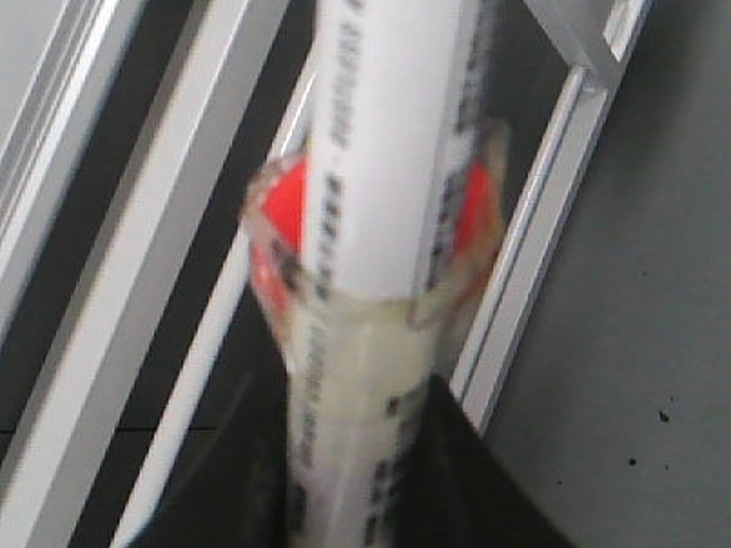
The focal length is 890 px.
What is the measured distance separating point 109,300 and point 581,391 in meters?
0.764

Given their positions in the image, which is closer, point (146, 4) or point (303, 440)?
point (303, 440)

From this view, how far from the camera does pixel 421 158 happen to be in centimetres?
7.5

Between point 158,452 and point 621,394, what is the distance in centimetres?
70.7

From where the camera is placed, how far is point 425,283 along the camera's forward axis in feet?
0.277

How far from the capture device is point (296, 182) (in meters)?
0.098

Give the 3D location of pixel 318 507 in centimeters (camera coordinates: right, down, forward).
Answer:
(-0.5, 2.6, 10.3)

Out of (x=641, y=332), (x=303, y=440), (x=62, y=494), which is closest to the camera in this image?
(x=303, y=440)

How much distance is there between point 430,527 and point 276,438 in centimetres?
1.8

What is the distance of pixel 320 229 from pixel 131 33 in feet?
0.534

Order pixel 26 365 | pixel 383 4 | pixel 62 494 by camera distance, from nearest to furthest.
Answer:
1. pixel 383 4
2. pixel 26 365
3. pixel 62 494

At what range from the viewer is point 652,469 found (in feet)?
3.015

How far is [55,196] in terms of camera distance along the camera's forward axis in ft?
0.730

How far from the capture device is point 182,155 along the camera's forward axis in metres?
0.256

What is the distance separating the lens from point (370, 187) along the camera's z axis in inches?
3.02

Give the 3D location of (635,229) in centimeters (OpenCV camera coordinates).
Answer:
(28.2, -4.7, 94.3)

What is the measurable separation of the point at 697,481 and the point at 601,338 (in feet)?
0.523

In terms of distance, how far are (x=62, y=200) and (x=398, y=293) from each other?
6.51 inches

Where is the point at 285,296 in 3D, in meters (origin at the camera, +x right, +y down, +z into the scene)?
(-0.008, 0.002, 0.092)

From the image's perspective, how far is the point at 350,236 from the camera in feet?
0.263

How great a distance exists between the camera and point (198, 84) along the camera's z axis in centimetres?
25.5

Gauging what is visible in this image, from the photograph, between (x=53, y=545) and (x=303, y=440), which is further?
(x=53, y=545)

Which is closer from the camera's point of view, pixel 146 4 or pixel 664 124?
pixel 146 4
